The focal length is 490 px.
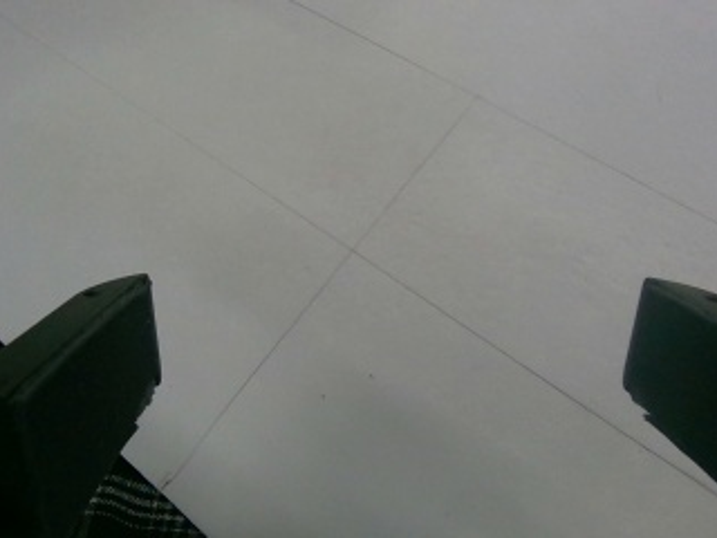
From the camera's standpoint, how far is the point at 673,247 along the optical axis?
7.54 inches

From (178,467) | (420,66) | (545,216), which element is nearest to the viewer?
(178,467)

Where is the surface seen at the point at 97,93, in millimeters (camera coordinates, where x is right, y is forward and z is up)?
(-124, 226, 83)

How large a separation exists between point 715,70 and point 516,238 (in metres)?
0.127

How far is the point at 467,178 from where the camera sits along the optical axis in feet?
0.671

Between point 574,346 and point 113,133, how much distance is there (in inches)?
8.41

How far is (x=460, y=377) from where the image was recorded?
175mm

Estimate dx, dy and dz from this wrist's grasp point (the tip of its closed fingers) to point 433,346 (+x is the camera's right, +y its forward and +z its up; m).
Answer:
(0.022, 0.067, -0.022)

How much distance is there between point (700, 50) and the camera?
226 millimetres

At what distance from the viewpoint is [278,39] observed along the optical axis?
0.770ft

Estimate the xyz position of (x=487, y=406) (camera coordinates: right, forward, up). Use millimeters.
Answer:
(45, 172, -48)

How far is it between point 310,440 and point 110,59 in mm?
203

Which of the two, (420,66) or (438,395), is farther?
(420,66)

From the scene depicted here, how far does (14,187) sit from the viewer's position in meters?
0.208

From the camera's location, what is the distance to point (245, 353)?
0.591ft

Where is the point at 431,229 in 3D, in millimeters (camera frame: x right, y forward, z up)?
(29, 197, 16)

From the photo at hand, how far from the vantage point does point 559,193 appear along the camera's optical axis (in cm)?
20.1

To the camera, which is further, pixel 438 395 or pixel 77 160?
pixel 77 160

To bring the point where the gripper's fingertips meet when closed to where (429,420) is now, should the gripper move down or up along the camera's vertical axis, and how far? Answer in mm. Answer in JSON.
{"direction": "down", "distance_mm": 46}

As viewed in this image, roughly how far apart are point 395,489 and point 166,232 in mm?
133

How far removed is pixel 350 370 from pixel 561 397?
0.244 ft

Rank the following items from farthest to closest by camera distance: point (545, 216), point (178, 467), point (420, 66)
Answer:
point (420, 66), point (545, 216), point (178, 467)

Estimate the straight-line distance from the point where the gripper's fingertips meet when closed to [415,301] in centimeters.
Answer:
7.5

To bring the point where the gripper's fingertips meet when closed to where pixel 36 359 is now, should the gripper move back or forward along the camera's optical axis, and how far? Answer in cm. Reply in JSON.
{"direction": "back", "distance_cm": 4.9}

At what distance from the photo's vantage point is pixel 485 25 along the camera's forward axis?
0.234m

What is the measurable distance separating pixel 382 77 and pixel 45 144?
157 mm

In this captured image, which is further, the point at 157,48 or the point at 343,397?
the point at 157,48
